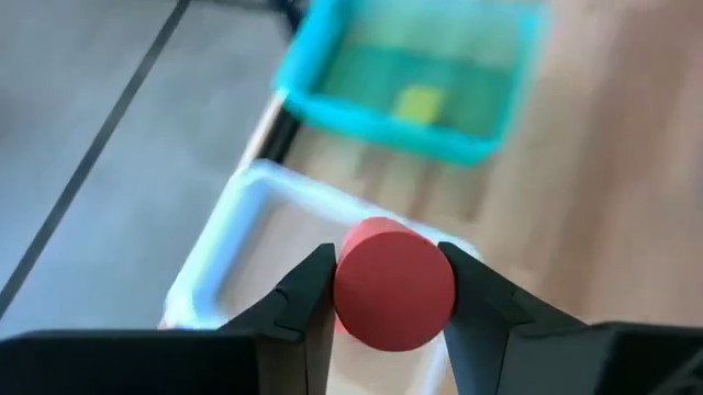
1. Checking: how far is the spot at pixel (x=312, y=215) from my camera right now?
The spot at pixel (x=312, y=215) sits about 31.3 centimeters away.
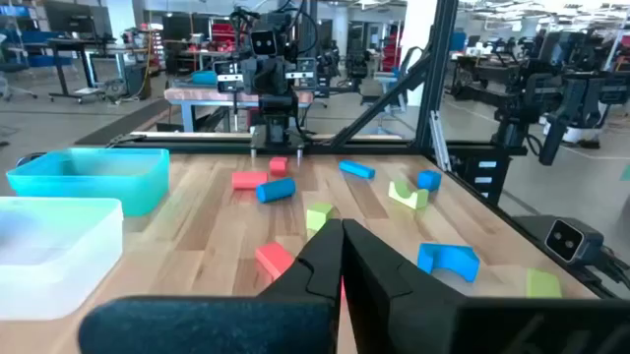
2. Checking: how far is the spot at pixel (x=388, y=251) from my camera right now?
The spot at pixel (x=388, y=251) sits about 8.0 centimeters away.
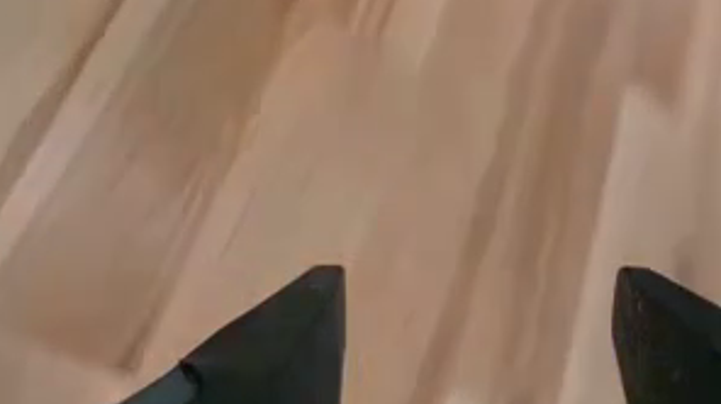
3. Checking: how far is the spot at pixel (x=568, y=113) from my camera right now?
The spot at pixel (x=568, y=113) sits about 28.5 centimeters away.
